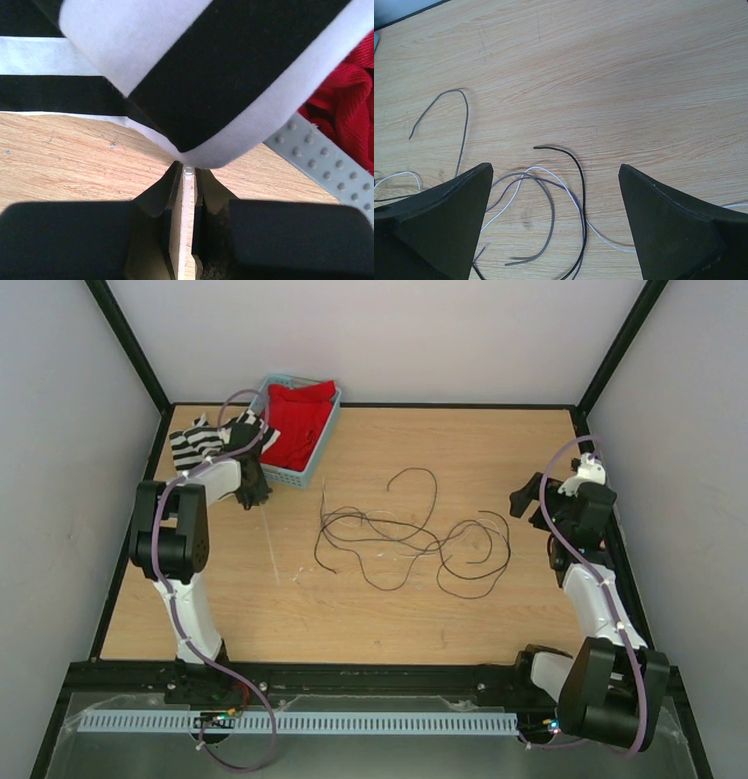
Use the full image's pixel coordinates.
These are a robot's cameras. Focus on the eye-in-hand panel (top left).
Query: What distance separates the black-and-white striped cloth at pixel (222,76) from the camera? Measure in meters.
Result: 0.05m
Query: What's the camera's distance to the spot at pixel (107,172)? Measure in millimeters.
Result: 153mm
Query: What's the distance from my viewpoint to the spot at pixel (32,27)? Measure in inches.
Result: 4in
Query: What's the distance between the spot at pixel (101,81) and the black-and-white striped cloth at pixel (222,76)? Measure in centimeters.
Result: 9cm
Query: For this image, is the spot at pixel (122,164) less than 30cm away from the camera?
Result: Yes
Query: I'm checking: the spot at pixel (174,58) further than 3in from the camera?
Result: No
